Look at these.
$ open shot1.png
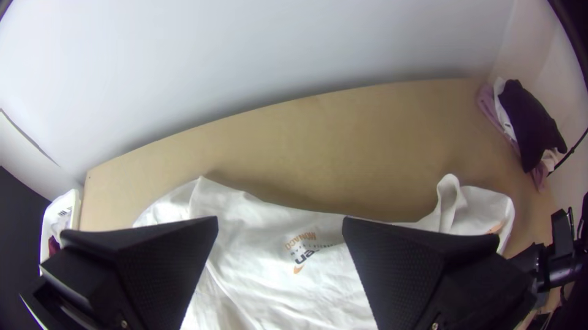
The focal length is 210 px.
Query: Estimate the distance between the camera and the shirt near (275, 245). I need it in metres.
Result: 0.218 meters
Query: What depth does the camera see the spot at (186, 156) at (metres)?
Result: 0.367 meters
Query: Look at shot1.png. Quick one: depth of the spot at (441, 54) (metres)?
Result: 0.430 meters
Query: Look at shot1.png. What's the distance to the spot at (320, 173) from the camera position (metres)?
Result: 0.313 meters
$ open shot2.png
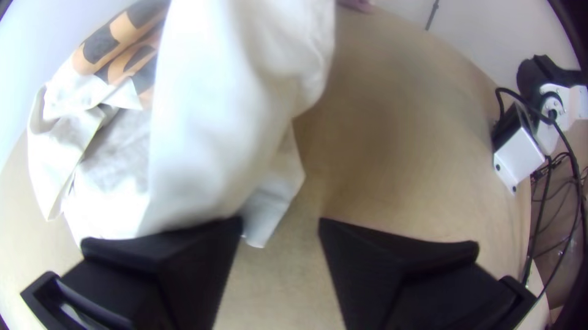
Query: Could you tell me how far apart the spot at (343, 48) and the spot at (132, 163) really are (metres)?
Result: 0.241 meters
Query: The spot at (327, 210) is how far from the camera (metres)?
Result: 0.121 meters
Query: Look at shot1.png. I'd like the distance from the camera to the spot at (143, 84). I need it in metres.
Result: 0.390 meters
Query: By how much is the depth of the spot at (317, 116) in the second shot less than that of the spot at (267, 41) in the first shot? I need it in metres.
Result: 0.224 meters
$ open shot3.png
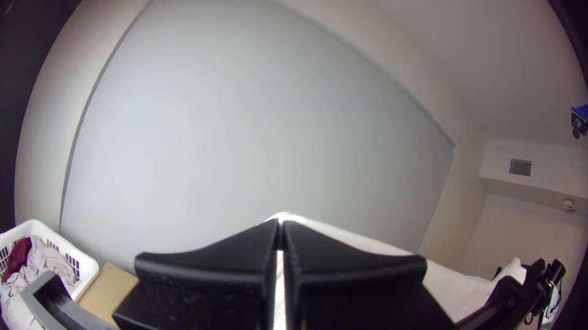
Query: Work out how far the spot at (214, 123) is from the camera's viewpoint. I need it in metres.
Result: 0.727 meters
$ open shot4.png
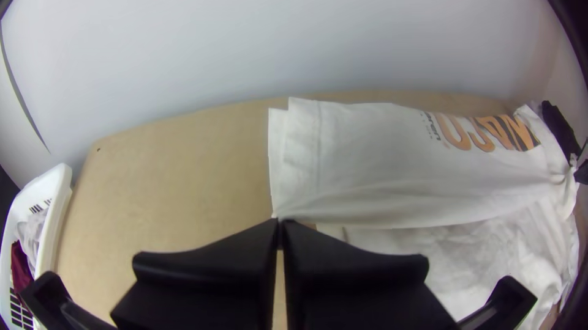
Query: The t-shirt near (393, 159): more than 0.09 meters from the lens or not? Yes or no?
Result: Yes
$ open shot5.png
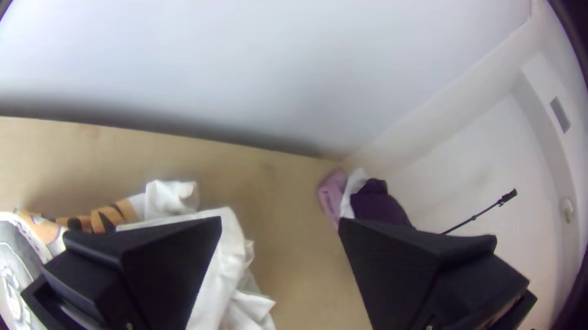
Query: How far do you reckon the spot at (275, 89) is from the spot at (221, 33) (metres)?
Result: 0.180 meters
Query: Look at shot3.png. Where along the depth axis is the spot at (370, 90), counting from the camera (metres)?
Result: 0.855 meters
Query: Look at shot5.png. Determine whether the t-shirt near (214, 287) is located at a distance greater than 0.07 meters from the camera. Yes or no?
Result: Yes
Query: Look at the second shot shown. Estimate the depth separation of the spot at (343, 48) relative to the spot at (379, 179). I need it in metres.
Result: 0.079 meters
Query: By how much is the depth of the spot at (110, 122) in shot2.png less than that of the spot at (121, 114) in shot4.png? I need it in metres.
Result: 0.187 meters
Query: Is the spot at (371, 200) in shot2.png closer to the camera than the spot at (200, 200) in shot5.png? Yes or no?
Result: Yes
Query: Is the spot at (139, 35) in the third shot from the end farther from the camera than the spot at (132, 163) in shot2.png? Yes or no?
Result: Yes
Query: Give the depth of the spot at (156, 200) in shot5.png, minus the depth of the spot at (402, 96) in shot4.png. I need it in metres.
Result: -0.075 meters
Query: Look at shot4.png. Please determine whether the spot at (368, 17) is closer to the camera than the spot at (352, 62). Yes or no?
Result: Yes
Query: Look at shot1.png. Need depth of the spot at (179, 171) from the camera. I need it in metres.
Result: 0.353 meters
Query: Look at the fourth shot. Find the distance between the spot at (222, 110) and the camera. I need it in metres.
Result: 0.253 meters
